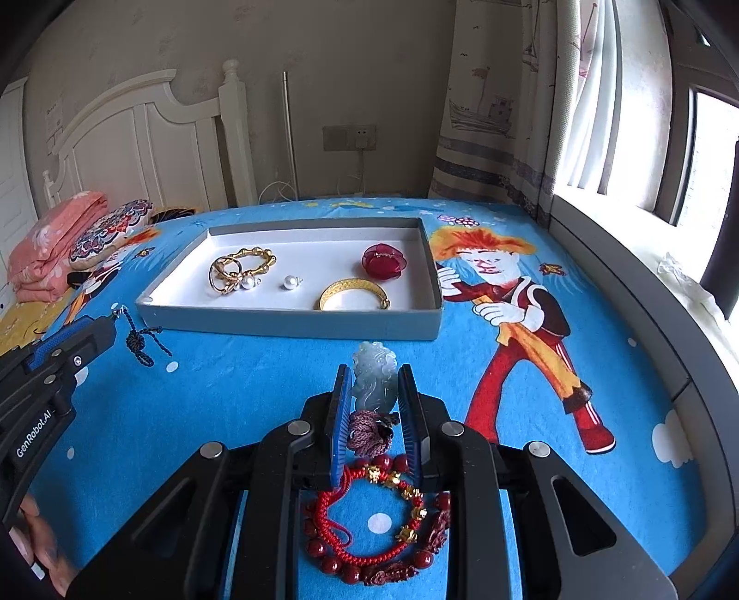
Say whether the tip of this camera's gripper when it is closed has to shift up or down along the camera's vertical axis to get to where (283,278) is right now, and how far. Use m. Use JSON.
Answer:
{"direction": "up", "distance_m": 0.065}

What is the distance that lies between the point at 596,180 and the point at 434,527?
2.078 ft

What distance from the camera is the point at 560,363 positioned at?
0.195m

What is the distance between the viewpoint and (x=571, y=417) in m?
0.156

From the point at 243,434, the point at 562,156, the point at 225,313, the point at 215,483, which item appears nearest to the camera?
the point at 215,483

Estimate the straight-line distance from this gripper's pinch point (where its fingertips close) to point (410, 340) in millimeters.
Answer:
97

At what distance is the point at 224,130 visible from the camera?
754 mm

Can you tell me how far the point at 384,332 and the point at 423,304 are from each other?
0.054 meters

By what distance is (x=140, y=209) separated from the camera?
2.191ft

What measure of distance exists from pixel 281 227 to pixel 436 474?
34.0cm

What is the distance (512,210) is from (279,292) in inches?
16.73

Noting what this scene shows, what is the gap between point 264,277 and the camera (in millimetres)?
291

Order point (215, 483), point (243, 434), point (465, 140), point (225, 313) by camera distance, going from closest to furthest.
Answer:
point (215, 483), point (243, 434), point (225, 313), point (465, 140)

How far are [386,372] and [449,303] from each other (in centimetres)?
15.3

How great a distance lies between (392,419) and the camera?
11.2 cm

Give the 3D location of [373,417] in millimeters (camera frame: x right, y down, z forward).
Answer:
(1, 45, 109)

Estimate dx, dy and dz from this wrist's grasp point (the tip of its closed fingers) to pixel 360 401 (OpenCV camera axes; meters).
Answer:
(-0.006, 0.004, -0.015)

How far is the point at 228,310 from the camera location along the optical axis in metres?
0.206

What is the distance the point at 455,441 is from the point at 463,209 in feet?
1.463

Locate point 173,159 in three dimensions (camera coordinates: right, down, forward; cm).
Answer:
(-75.3, -55.4, 78.5)

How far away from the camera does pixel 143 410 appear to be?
162 millimetres

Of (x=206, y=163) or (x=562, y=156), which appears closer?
(x=562, y=156)

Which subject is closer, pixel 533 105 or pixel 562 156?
pixel 562 156

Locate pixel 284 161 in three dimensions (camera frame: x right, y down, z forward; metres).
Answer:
(-0.302, -0.502, 0.870)

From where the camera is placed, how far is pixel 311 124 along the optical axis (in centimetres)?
79.4

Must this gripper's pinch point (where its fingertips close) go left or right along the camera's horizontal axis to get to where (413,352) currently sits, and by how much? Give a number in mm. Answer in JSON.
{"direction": "right", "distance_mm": 31}

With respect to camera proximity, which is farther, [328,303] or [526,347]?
[328,303]
